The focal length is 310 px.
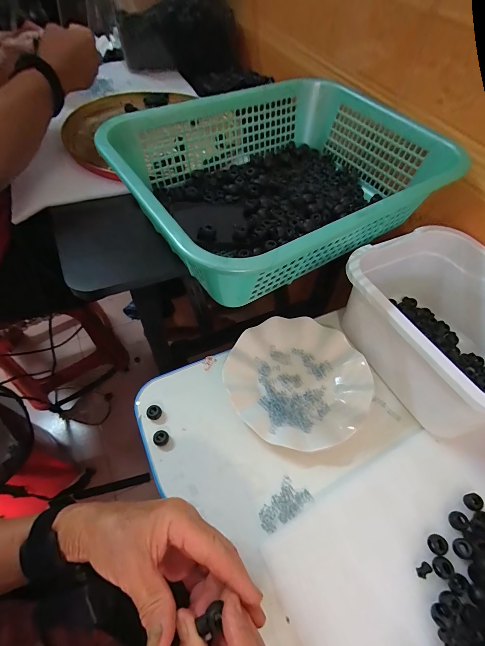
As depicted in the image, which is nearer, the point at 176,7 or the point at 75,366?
the point at 176,7

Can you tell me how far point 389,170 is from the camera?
0.473m

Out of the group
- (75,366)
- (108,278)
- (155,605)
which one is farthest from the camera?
(75,366)

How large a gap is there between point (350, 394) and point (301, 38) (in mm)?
783

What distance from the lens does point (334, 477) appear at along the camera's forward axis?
344 millimetres

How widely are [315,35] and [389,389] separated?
78.1 cm

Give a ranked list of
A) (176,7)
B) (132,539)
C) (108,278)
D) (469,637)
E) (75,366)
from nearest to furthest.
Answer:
(132,539) → (469,637) → (108,278) → (176,7) → (75,366)

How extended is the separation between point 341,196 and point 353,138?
0.120 m

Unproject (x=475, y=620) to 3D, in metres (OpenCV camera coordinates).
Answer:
(0.209, 0.268, 0.261)

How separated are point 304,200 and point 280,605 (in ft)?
1.521

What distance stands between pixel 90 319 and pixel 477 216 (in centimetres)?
93.3

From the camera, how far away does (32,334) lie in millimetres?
1190

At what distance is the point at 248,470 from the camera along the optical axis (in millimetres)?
342

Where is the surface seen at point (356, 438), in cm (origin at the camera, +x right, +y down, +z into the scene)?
(14.0, 14.3, 36.9)

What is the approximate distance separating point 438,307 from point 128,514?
49.3 centimetres

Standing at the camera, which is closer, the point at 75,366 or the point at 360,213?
the point at 360,213

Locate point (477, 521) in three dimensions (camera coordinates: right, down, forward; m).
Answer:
(0.241, 0.205, 0.304)

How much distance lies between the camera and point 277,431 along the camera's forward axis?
357 mm

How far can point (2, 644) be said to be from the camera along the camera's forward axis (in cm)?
28.0

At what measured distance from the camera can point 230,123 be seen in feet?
1.549

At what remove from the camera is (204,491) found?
0.326 meters

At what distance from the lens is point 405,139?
1.466 feet

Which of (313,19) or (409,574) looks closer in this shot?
(409,574)
